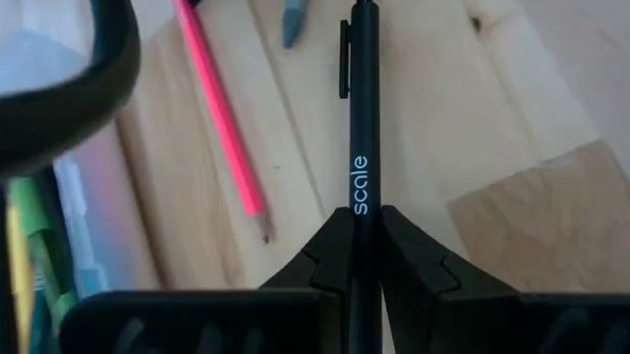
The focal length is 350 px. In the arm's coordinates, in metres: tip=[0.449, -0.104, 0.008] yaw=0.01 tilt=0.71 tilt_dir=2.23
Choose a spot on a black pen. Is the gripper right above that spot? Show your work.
Black pen: at (361, 99)
Where the gripper would land: (378, 227)
Gap right in the picture ≈ 0.002 m
Gap up in the picture ≈ 0.040 m
Picture right, in the arm's axes = (cos(yaw), sin(yaw)) = (cos(0.01), sin(0.01)) = (1.000, 0.010)
Picture up, in the arm's axes = (-sin(yaw), cos(yaw)) = (-0.010, 1.000)
Move = gap right × picture right + gap up × picture up = 0.002 × (1.000, 0.010) + 0.040 × (-0.010, 1.000) = (0.002, 0.040) m
New position = tip + move = (0.449, -0.104) + (0.002, 0.040) = (0.451, -0.064) m
Distance to move = √(0.002² + 0.040²) = 0.040 m
Lined up (within 0.02 m)? 0.040 ≥ 0.02, so no
